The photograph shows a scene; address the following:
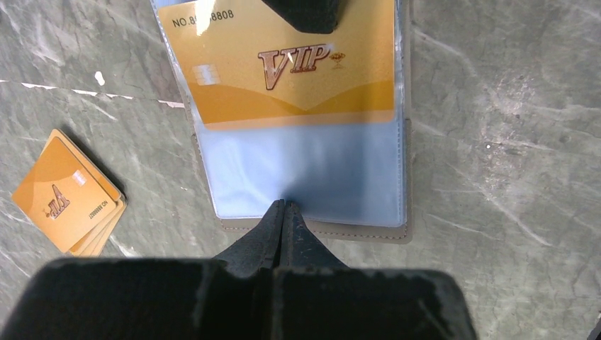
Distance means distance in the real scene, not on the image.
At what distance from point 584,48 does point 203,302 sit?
0.442ft

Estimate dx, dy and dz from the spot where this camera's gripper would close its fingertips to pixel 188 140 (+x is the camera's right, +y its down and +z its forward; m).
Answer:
(-0.053, -0.034, 0.012)

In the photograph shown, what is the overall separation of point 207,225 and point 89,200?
0.266 feet

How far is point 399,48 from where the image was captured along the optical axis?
110 millimetres

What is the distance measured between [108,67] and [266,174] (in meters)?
0.10

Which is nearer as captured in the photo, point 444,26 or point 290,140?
point 444,26

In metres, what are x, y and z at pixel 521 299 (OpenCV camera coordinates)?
(0.103, 0.060, 0.141)

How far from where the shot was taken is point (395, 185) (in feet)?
0.43

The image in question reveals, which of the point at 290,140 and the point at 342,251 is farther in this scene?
the point at 342,251

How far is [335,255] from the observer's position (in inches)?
6.37

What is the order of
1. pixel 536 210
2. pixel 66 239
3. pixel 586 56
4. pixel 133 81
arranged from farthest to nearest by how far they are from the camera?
pixel 66 239 > pixel 133 81 > pixel 536 210 > pixel 586 56

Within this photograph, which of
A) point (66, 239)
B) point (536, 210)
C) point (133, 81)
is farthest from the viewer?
point (66, 239)

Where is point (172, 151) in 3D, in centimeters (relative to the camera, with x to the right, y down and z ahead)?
(-7.0, -1.1, 16.7)

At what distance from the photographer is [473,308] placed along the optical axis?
150mm

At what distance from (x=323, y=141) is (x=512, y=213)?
85 mm

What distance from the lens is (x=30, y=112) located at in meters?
0.19

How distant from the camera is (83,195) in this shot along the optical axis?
192 millimetres

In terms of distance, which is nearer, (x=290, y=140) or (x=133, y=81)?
(x=290, y=140)

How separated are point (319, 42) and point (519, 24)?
0.221 ft

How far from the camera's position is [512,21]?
0.10 metres

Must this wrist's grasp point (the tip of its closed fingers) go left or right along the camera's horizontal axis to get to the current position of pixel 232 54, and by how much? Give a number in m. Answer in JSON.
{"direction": "left", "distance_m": 0.020}

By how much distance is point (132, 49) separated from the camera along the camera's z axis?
0.15 metres

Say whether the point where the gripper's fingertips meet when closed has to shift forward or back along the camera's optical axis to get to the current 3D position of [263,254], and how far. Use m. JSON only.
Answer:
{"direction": "back", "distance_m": 0.068}

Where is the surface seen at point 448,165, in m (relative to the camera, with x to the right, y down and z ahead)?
(0.062, -0.003, 0.127)

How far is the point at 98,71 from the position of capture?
0.16 metres

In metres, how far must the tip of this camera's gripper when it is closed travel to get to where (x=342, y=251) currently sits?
0.04

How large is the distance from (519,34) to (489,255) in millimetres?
92
